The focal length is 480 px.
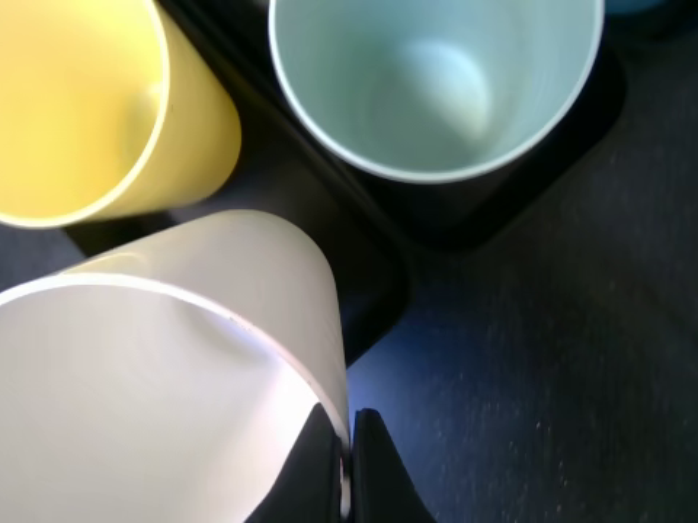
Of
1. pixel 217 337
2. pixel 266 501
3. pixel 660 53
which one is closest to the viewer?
pixel 266 501

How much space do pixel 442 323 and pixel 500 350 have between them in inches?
1.05

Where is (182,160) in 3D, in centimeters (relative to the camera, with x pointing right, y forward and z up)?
(-4.8, 13.6, 2.9)

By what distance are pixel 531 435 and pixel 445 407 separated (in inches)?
1.48

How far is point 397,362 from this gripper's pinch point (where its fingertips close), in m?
0.109

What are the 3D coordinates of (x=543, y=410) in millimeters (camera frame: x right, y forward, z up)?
(82, 200, -63)

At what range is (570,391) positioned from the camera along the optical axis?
198 millimetres

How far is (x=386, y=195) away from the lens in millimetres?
201

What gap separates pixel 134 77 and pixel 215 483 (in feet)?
0.505

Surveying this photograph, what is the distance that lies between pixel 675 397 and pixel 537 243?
8.4 cm

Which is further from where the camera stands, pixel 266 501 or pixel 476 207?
pixel 476 207

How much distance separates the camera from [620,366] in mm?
195

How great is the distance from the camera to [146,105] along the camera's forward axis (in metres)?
0.197

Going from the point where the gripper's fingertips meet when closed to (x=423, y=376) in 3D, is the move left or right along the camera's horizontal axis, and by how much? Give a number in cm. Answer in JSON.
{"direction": "right", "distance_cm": 3.3}

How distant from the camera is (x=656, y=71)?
0.605 feet

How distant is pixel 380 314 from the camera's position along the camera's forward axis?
0.669ft

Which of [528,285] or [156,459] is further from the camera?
[528,285]

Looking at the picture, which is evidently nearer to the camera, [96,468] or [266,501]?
[266,501]

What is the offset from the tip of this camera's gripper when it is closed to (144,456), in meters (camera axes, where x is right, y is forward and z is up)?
(-0.047, 0.011, -0.014)

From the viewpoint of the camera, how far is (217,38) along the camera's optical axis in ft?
0.671

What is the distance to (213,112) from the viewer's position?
15.4cm

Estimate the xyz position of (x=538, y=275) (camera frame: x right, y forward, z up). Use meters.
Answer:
(0.078, 0.196, -0.006)

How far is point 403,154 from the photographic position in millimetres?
199

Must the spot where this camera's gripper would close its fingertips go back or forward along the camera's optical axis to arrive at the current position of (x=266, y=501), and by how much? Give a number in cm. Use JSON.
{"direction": "back", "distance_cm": 3.5}

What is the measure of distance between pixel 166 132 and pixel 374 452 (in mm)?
89

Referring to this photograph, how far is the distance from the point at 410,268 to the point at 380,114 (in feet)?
0.215

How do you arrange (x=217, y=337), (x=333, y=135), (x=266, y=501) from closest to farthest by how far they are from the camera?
(x=266, y=501)
(x=333, y=135)
(x=217, y=337)
